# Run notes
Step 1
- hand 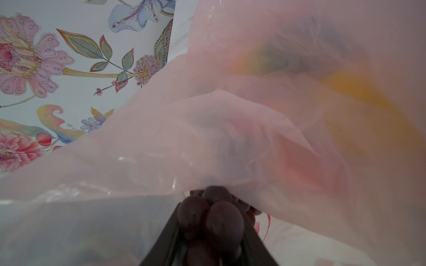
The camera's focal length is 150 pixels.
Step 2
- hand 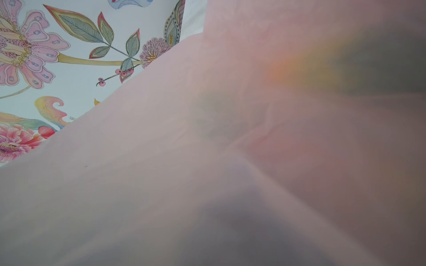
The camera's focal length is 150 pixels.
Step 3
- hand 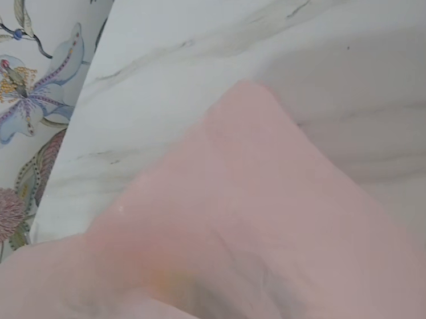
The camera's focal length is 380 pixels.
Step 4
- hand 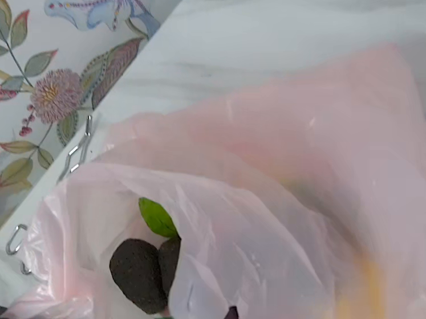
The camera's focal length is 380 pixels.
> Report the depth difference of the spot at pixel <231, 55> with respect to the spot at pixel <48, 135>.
-9.0cm
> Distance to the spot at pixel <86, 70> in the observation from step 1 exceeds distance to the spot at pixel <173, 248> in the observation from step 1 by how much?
30.9cm
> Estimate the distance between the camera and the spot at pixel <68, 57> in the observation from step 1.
34.2cm
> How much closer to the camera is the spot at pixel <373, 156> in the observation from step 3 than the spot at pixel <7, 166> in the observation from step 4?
28.8cm
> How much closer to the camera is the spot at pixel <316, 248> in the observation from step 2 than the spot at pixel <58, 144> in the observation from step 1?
34.5cm
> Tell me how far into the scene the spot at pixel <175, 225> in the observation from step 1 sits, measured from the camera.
7.3cm
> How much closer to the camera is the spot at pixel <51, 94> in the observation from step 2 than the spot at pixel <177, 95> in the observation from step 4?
19.2cm
